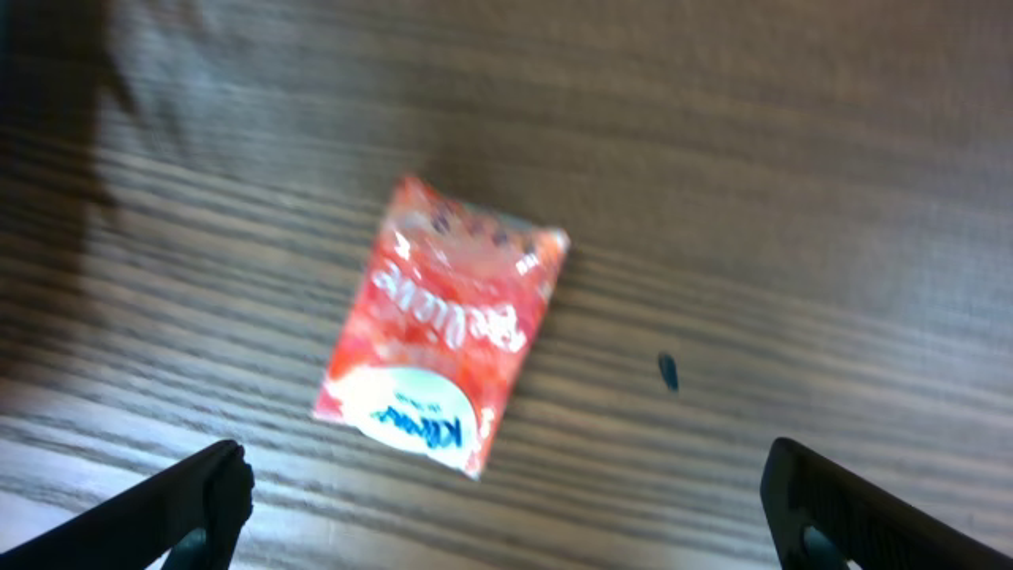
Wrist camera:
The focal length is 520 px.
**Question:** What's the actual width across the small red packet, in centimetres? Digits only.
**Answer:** 4.8

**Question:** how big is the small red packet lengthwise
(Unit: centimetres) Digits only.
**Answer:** 6.9

